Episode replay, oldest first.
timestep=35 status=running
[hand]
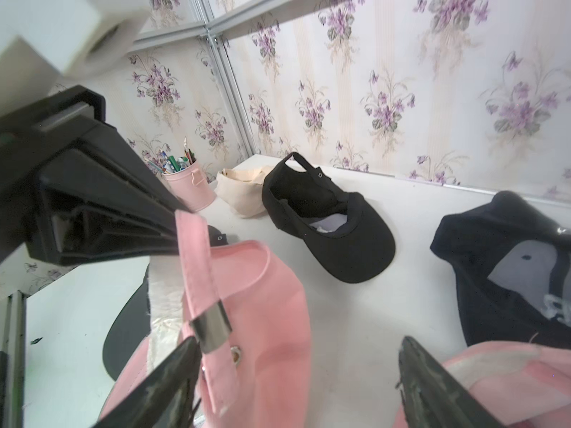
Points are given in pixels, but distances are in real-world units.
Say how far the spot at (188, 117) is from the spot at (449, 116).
Approx. 72.2 cm.
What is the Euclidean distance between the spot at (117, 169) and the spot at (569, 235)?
Approx. 40.2 cm.
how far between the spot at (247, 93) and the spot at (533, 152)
Approx. 75.1 cm.
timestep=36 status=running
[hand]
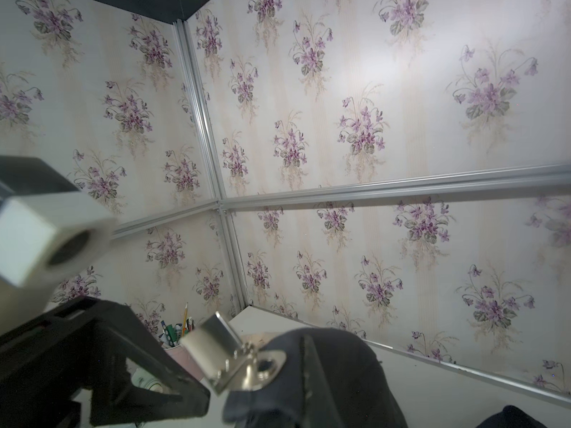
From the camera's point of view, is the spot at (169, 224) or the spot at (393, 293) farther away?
The spot at (169, 224).
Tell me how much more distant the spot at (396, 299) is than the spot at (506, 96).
Approx. 20.6 cm.
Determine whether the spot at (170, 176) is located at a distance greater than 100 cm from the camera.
No.
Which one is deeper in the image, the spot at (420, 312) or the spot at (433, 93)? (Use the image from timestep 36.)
The spot at (420, 312).
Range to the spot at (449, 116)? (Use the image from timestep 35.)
Approx. 46.0 cm.
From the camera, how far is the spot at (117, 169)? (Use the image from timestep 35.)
Approx. 13.0 cm.
